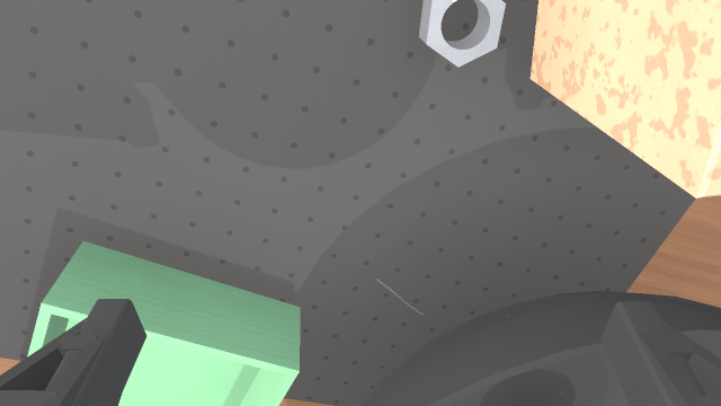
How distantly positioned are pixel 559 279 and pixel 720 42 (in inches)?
4.98

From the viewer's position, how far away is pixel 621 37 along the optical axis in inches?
3.99

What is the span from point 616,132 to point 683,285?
0.127 m

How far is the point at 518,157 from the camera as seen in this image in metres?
0.161

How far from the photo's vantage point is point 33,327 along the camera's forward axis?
0.578ft

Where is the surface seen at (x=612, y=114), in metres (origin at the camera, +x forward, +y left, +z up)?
(0.107, -0.054, 0.019)

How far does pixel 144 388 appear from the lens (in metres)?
0.192

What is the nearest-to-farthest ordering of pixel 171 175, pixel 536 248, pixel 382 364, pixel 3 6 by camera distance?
pixel 3 6, pixel 171 175, pixel 536 248, pixel 382 364

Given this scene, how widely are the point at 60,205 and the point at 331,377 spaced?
0.118 m

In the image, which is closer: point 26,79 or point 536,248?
point 26,79

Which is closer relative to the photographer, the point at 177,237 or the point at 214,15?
the point at 214,15

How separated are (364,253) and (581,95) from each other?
3.42 inches

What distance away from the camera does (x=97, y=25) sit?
0.130 m

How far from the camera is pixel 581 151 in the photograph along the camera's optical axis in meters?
0.163

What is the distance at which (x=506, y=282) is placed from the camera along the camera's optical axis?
18.7 cm

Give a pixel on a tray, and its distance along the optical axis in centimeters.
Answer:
(184, 324), 15.2 centimeters

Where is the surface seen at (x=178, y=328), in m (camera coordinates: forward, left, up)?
(0.149, 0.055, -0.038)

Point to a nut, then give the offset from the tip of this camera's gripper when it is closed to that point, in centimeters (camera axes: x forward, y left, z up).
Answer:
(473, 41), offset (2.6, -2.8, 6.9)

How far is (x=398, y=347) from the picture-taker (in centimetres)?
19.9
